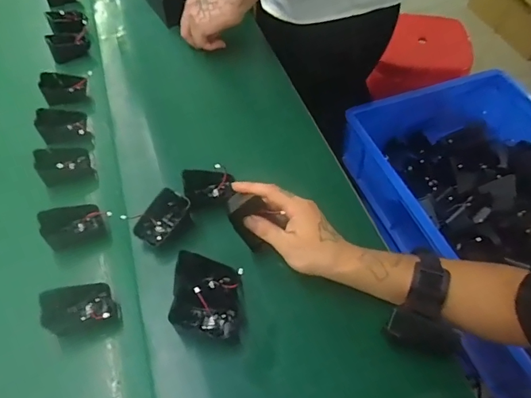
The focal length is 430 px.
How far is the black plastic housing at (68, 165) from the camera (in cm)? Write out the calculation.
Edge pixels: (34, 169), (94, 169)
Real size ≈ 8.1 cm
Size in pixels = 94 - 34 = 60 px
Distance from the camera = focal length × real size / size in pixels = 430 × 8.1 / 60 = 58.0 cm
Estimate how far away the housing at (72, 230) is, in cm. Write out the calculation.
Edge pixels: (39, 232), (103, 217)
Real size ≈ 8.0 cm
Size in pixels = √((103 - 39)² + (232 - 217)²) = 66 px
Distance from the camera = focal length × real size / size in pixels = 430 × 8.0 / 66 = 52.1 cm
